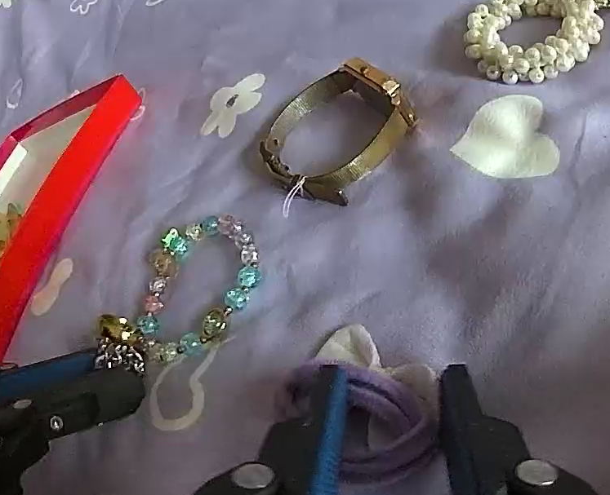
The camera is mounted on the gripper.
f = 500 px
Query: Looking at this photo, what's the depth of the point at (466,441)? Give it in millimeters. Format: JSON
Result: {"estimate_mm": 84}
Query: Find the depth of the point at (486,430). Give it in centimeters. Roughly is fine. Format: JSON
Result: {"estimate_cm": 9}
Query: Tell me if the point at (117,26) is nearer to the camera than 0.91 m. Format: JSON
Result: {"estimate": true}
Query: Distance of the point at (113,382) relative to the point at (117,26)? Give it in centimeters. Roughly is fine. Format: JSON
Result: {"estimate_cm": 41}
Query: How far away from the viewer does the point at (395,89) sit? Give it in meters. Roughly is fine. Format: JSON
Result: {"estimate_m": 0.18}
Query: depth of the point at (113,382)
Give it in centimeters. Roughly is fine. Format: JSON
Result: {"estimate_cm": 17}
